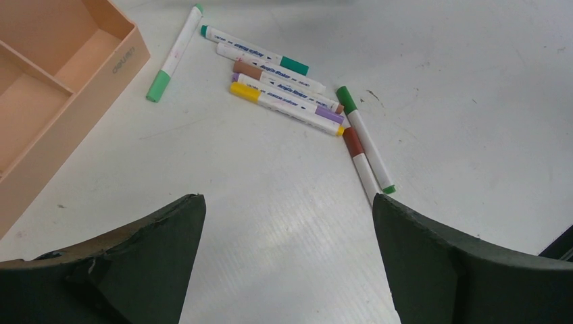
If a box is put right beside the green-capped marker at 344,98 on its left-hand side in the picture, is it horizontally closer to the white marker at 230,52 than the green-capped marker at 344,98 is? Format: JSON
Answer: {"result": "yes"}
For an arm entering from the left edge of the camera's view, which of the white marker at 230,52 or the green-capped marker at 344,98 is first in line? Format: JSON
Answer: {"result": "the white marker"}
